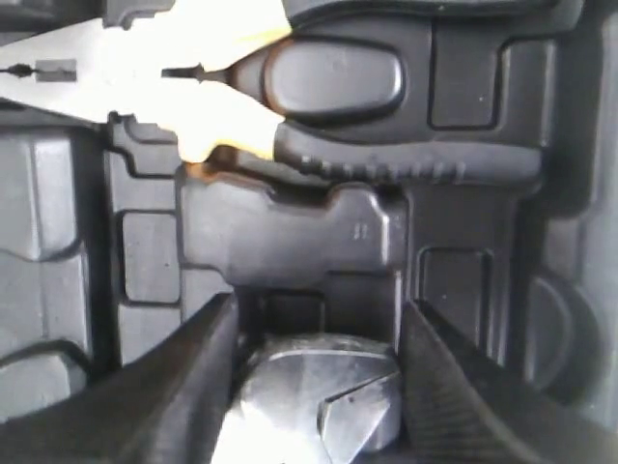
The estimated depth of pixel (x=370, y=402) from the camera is 115 mm.
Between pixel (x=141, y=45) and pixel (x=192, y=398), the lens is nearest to pixel (x=192, y=398).
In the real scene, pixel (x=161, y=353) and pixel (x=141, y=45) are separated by 73 mm, point to point.
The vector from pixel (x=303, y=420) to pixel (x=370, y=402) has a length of 17 mm.
